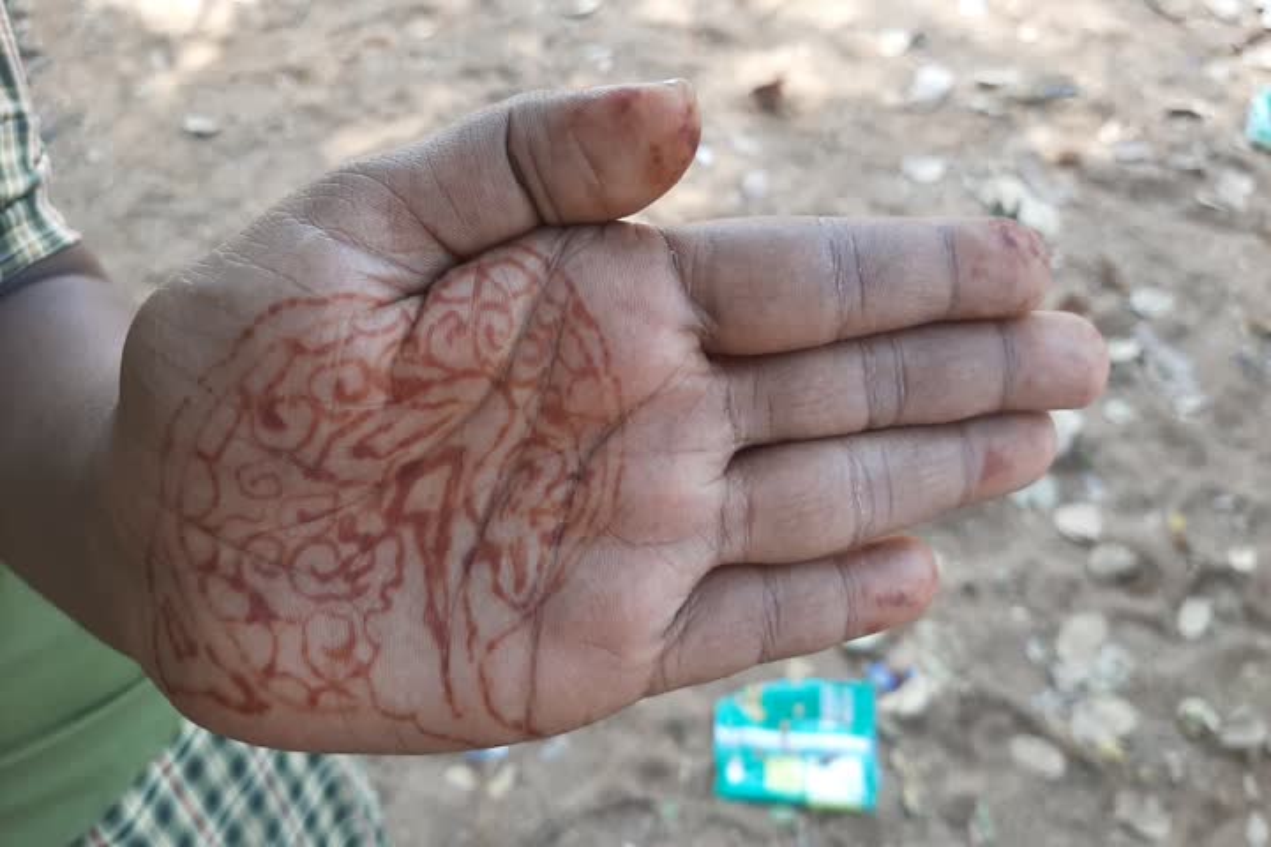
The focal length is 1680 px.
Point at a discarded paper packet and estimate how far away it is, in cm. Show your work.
Location: (798, 745)
Opposite edges: (715, 740), (876, 749)
Size in the image = sqrt((876 - 715)^2 + (749 - 740)^2) = 161 px
Actual size: about 9.0 cm
Depth = focal length * actual size / size in the image = 1680 * 9.0 / 161 = 93.9 cm
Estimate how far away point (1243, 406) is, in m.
1.065
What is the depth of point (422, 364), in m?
0.619
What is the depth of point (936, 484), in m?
0.681
